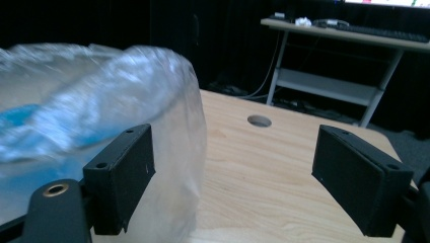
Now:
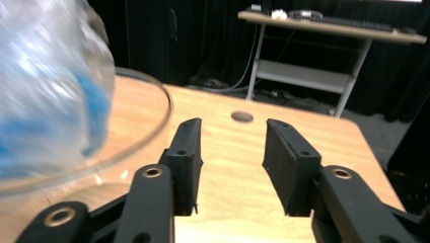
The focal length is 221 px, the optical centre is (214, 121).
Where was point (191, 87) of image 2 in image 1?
[208, 90]
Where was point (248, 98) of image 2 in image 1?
[268, 104]
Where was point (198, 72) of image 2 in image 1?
[217, 78]
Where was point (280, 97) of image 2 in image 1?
[300, 107]
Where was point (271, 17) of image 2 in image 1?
[295, 24]
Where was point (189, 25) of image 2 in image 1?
[211, 31]
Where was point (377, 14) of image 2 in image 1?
[411, 24]
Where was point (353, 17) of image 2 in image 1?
[383, 27]
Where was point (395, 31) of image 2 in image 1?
[429, 42]
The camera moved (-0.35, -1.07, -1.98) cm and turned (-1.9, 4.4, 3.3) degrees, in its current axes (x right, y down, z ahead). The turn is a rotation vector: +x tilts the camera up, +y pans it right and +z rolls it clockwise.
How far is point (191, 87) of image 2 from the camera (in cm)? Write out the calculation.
In image 1: (208, 90)
Lens distortion: small
With the camera's turn undone = (208, 90) rotated by (1.9, -4.4, -3.3) degrees = (189, 83)
Shift in y = 83 - 87 = -4 px, too small to triangulate
Estimated depth ~ 213.4 cm
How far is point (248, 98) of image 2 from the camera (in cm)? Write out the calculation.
In image 1: (268, 104)
Lens distortion: small
With the camera's turn undone = (268, 104) rotated by (1.9, -4.4, -3.3) degrees = (249, 94)
Shift in y = 94 - 98 = -4 px, too small to triangulate
Estimated depth ~ 192.8 cm
